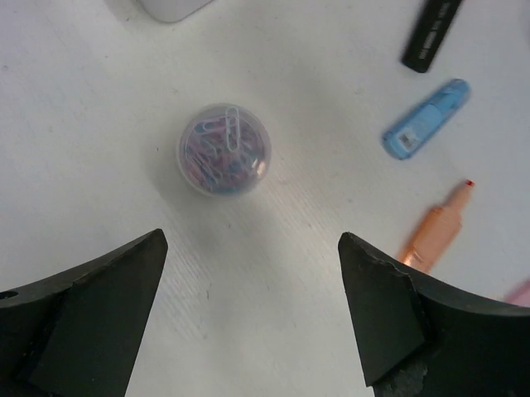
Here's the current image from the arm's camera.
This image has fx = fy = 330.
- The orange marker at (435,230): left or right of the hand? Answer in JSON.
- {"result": "right"}
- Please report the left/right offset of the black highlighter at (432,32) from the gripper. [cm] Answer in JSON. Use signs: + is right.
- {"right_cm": 13.8}
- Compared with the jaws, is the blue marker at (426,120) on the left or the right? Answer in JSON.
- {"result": "right"}
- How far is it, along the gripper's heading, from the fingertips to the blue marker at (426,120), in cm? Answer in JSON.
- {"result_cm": 13.3}
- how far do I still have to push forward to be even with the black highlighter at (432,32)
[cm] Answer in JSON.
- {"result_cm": 18.6}
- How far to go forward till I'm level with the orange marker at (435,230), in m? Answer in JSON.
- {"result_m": 0.067}
